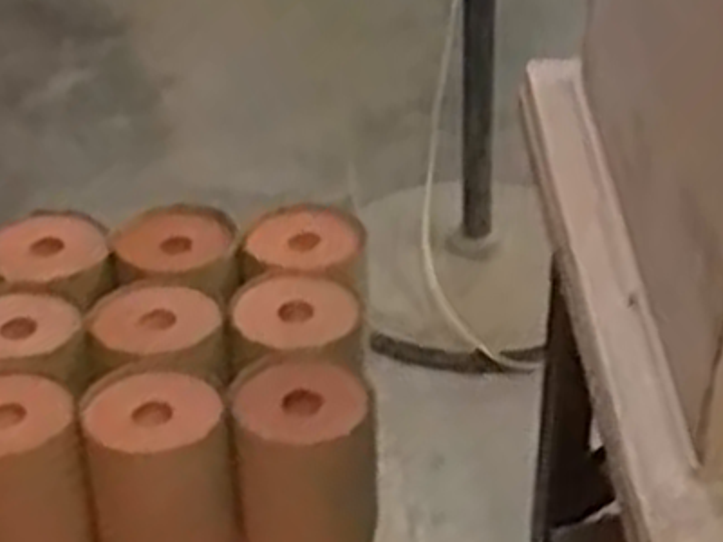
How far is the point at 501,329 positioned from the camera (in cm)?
171.4

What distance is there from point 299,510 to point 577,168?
0.26 metres

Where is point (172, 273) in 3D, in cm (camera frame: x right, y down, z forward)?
(-12.7, 0.2, 96.0)

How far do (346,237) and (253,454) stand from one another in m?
0.22

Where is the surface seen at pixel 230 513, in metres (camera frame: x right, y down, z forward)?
(-0.078, 0.144, 0.834)

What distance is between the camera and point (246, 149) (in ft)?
7.00

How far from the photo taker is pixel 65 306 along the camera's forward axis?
35.91 inches

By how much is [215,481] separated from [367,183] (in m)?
1.36

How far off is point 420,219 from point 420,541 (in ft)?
1.72

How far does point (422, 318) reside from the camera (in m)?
1.74

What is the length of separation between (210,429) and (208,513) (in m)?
0.05

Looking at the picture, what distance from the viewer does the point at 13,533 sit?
2.735 ft

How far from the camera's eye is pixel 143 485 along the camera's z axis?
2.656 ft

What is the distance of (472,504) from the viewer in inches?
58.62

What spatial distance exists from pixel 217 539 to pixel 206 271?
0.20 meters

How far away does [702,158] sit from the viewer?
56.8 centimetres

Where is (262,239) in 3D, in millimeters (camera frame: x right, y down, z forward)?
(-67, -21, 970)

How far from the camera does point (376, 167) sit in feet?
7.09
